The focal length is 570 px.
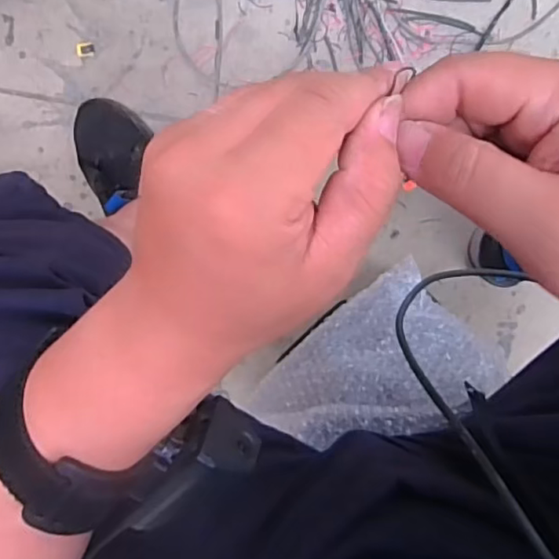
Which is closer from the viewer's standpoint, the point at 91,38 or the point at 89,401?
the point at 89,401

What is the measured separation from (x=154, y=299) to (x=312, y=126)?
0.263 ft

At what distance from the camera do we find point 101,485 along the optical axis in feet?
0.76

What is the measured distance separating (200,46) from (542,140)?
0.64 meters

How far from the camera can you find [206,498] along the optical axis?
35.9 centimetres

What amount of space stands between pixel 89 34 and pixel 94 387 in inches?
25.83

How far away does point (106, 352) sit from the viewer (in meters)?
0.21

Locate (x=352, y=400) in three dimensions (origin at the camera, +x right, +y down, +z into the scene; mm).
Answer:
(72, 111, 568)

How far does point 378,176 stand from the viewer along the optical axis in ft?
0.57

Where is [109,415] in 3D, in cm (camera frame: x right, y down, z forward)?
(-6.0, 4.7, 21.6)

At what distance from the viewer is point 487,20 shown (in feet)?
2.23

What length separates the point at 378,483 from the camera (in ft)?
1.29

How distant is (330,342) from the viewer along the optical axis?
0.61 metres

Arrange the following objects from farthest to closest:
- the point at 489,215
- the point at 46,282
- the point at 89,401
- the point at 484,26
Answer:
the point at 484,26 → the point at 46,282 → the point at 89,401 → the point at 489,215

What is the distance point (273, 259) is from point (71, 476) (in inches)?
4.73

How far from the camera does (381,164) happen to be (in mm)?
175

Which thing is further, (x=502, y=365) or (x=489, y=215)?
(x=502, y=365)

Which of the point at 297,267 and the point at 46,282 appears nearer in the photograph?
the point at 297,267

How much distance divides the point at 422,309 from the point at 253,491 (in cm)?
27.1

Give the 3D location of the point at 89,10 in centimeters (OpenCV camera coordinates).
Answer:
(-25.4, -36.0, 71.6)

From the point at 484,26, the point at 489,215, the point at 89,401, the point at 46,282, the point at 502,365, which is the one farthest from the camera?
the point at 484,26

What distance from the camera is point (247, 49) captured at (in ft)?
2.35

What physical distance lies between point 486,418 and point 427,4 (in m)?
0.53
